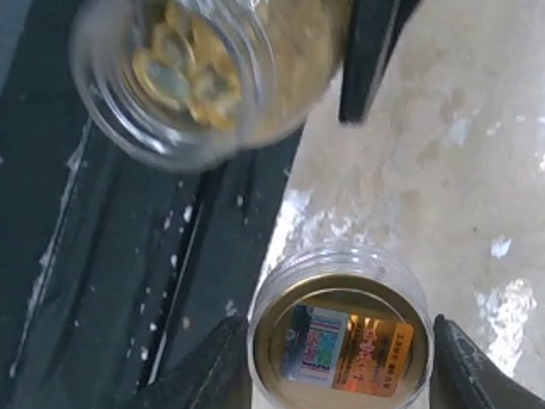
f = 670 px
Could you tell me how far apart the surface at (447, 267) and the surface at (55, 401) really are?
200 millimetres
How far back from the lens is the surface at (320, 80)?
152 millimetres
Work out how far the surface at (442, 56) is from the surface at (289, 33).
211 millimetres
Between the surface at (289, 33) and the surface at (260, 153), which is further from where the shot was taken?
The surface at (260, 153)
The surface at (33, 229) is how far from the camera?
342 millimetres
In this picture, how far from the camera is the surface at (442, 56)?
325 millimetres
